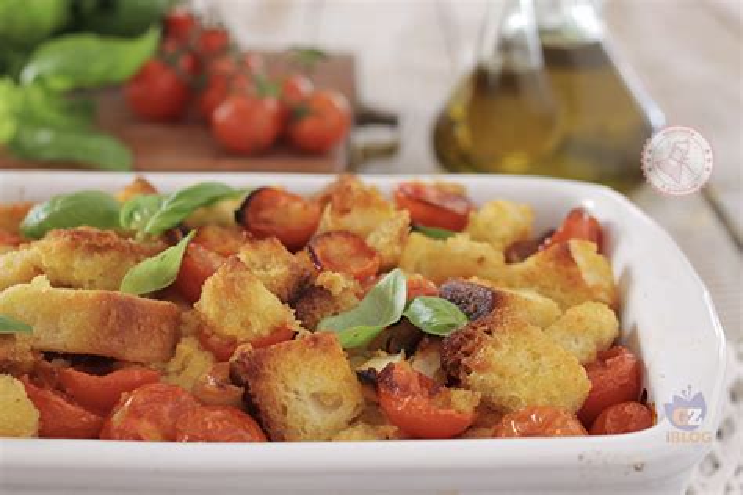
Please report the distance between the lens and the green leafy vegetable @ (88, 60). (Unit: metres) 0.958 meters
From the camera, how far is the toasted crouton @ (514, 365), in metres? 0.582 meters
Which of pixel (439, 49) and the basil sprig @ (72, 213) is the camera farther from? pixel (439, 49)
